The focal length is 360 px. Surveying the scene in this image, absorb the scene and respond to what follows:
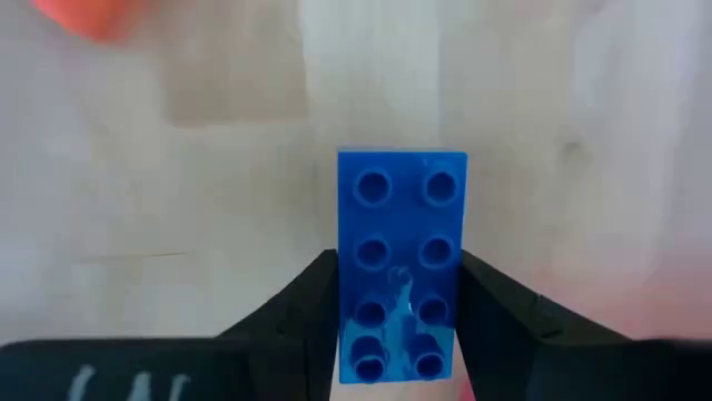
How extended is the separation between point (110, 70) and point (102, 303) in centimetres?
8.7

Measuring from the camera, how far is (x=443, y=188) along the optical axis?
0.09m

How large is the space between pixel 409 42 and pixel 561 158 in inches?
2.88

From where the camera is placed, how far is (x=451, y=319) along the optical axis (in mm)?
93

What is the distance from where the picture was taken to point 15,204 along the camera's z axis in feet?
0.42

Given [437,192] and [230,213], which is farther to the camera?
[230,213]

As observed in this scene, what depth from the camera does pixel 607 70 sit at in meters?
0.13

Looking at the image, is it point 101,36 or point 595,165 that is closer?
point 101,36

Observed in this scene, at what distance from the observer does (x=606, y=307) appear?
0.15 metres

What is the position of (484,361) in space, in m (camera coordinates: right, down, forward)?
(0.027, 0.034, 0.077)

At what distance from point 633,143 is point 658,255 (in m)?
0.05

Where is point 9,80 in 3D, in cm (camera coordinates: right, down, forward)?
(-11.5, -4.0, 11.8)

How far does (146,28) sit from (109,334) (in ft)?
0.38

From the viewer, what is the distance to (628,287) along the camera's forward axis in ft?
0.50

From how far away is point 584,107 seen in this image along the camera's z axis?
134mm

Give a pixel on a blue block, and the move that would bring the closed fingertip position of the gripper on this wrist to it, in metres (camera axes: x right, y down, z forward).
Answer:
(401, 256), offset (0.000, -0.005, -0.019)

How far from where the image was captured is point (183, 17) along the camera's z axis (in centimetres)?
11.8

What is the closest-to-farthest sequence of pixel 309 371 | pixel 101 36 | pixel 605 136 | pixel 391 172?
pixel 309 371 < pixel 391 172 < pixel 101 36 < pixel 605 136
